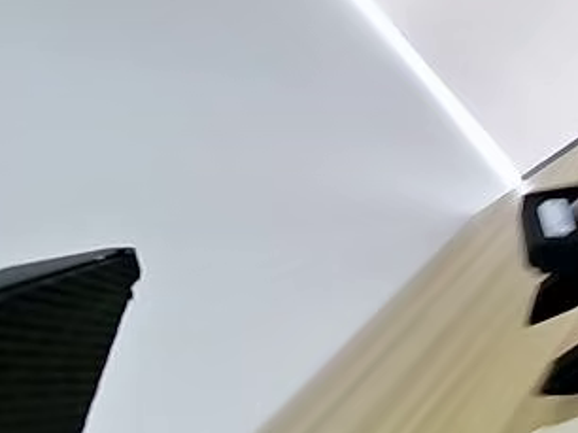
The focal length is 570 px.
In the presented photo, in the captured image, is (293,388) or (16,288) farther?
(293,388)

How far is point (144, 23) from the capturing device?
0.830m

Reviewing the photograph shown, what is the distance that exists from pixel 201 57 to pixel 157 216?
24.9 centimetres

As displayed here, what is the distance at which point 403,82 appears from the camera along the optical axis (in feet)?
3.172

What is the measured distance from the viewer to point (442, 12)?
2.943 ft

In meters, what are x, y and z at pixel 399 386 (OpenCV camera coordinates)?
(0.107, 0.165, 0.551)

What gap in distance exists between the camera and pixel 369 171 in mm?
880

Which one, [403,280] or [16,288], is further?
[403,280]

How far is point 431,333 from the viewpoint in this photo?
23.83 inches

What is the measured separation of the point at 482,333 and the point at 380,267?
0.326 meters

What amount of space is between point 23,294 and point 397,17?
3.217 ft

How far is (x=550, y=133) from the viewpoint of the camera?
867mm

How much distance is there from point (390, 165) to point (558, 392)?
61.1cm

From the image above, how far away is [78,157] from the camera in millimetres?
736

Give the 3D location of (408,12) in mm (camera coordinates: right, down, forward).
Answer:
(202, -348, 941)

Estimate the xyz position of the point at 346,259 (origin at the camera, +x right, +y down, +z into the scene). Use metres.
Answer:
(0.083, 0.062, 0.816)

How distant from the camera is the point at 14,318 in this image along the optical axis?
7.4 centimetres

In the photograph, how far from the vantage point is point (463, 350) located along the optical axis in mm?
515

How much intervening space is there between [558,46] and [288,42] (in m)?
0.416

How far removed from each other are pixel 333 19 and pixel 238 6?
0.160 m
